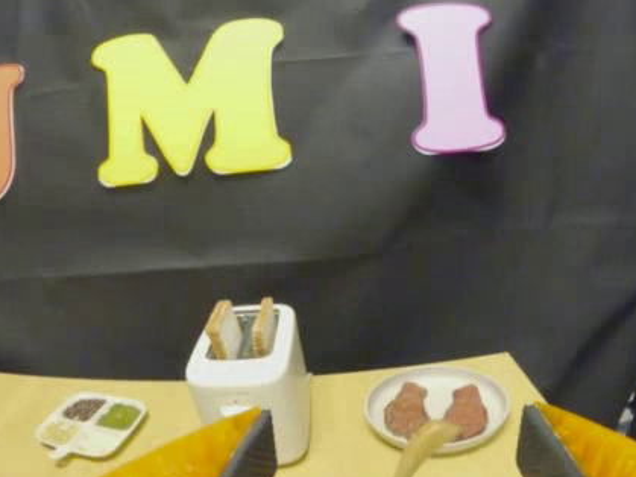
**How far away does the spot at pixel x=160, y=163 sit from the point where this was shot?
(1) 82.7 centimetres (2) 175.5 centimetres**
1

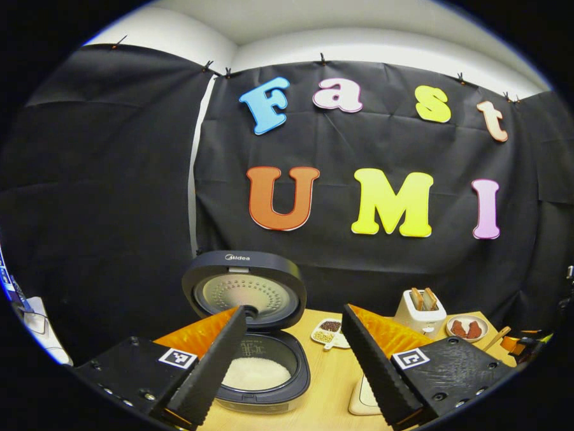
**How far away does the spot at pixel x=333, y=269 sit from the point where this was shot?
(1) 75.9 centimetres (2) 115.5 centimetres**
1

